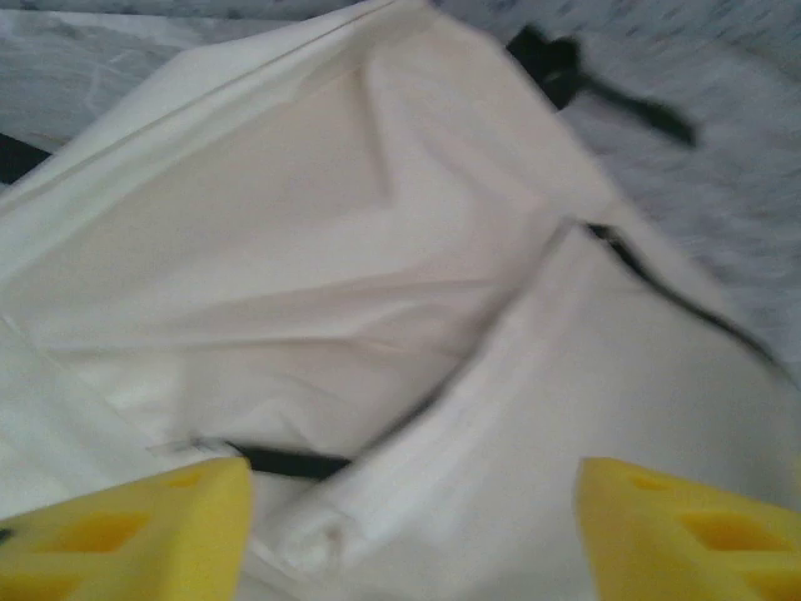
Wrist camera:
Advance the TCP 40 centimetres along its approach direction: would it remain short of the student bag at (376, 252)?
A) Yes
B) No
B
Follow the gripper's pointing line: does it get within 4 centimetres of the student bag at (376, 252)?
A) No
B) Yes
B
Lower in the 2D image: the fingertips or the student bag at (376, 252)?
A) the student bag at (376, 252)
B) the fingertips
B
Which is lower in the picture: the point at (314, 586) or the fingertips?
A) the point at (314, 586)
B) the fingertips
A
